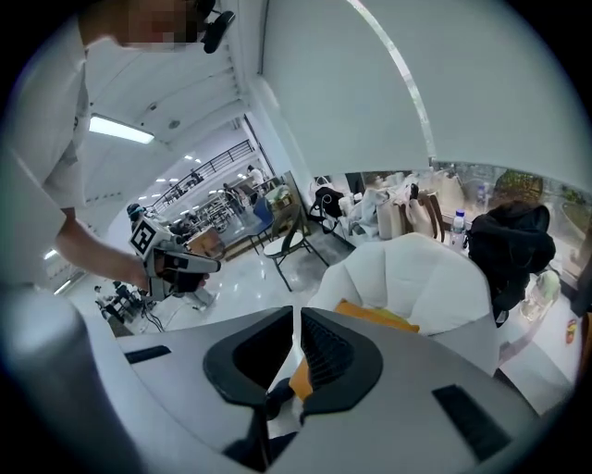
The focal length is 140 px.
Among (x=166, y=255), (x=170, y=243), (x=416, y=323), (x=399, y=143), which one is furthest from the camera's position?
(x=399, y=143)

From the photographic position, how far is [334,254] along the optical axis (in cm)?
151.2

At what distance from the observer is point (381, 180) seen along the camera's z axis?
1.239 m

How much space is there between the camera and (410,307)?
472 mm

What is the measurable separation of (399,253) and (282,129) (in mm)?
2198

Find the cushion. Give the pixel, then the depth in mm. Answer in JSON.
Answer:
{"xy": [381, 318], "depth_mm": 474}

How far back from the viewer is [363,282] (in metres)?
0.676

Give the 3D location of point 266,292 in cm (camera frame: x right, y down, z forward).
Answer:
(-31.7, 55.9, 148.2)

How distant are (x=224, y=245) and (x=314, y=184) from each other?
7.865ft

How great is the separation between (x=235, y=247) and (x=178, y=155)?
2584mm

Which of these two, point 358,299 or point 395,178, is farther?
point 395,178

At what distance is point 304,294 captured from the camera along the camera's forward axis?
123.2 centimetres

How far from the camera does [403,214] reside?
56.9 cm

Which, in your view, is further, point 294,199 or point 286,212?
point 294,199

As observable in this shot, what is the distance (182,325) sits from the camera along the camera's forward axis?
1513 mm

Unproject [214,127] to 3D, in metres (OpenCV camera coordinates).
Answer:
(-1.812, -2.546, 2.345)

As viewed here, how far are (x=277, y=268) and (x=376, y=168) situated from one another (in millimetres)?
1134

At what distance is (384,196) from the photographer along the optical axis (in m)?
0.728
